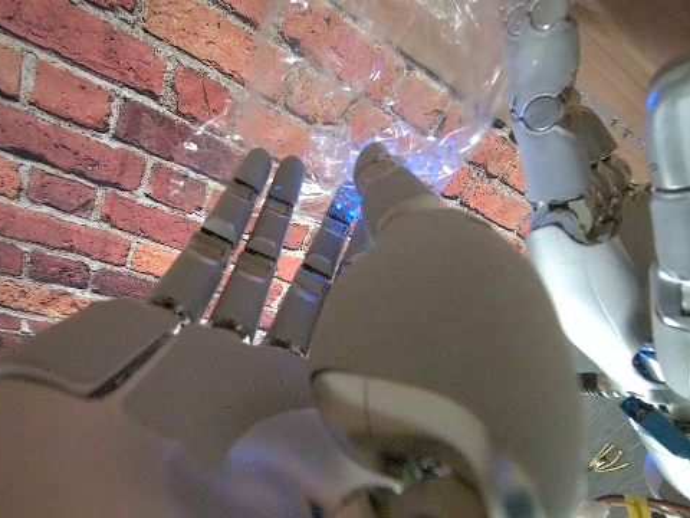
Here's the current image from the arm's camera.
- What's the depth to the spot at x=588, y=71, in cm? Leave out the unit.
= 26.1
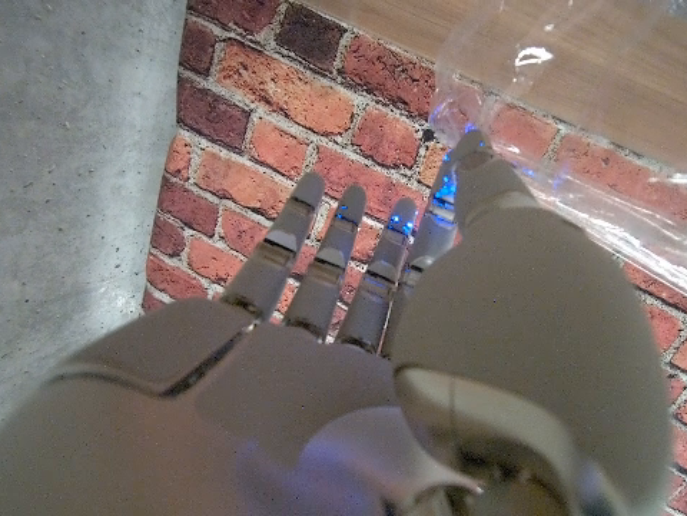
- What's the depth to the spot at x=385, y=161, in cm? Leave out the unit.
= 43.8
